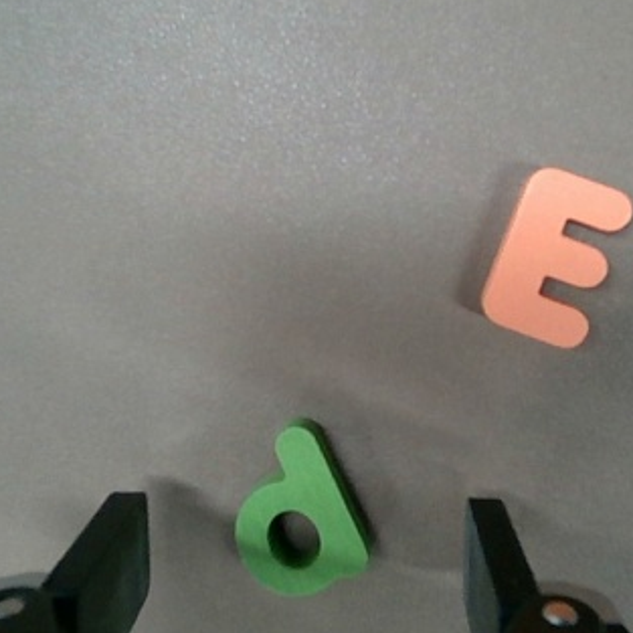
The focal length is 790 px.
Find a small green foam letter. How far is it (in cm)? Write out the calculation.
Pixel: (310, 490)
Edges: (236, 538), (349, 487)
Span in the image = √((349 - 236)² + (538 - 487)²) = 124 px
Physical span ≈ 2.5 cm
Distance from the camera = focal length × physical span / span in the image = 790 × 2.5 / 124 = 15.9 cm
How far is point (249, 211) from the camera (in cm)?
15.9
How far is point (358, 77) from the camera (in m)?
0.155
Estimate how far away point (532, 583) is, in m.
0.123
